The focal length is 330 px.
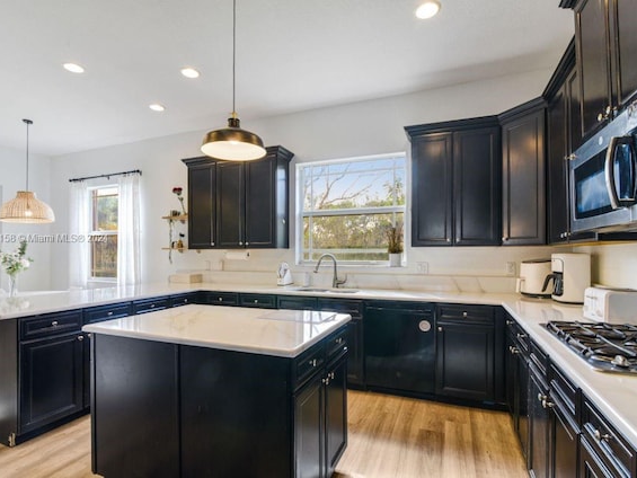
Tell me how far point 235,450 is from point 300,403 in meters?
0.38

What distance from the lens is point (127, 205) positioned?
4976 mm

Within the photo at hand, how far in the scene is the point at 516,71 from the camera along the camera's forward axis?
10.2 feet

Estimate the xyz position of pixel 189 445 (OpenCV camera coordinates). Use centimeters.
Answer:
(-62, 99, 161)

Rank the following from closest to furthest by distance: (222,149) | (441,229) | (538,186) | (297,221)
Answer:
(222,149)
(538,186)
(441,229)
(297,221)

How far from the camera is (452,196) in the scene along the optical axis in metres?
3.04

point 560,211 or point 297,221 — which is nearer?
point 560,211

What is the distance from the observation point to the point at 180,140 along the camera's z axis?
479cm

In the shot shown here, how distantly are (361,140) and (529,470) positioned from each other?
3.15 m

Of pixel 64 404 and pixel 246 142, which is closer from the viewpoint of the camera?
pixel 246 142

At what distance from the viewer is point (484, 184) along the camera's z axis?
2934 mm

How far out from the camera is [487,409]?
107 inches

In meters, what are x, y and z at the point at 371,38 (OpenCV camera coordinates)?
(0.41, -1.55, 2.58)

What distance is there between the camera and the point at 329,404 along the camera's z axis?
1.79 meters

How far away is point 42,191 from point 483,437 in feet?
23.2

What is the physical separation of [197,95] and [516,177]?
10.5ft

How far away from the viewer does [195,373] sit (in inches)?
63.3

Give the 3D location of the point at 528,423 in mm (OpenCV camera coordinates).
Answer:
(1159, 1018, 1830)

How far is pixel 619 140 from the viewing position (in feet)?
3.53

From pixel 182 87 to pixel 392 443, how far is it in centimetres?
367

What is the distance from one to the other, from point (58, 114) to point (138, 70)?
179 centimetres

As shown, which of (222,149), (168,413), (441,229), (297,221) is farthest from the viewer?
(297,221)

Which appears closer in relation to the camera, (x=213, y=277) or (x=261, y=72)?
(x=261, y=72)
